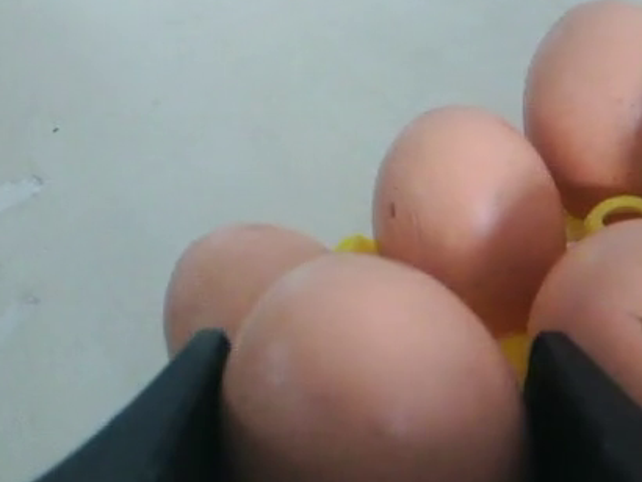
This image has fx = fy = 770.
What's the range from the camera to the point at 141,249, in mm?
293 millimetres
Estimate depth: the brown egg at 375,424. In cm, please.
9.0 centimetres
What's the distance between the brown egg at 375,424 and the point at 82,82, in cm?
36.2 centimetres
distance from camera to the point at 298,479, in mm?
92 millimetres
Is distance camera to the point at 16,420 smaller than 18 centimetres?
no
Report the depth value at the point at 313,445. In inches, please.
3.6 inches
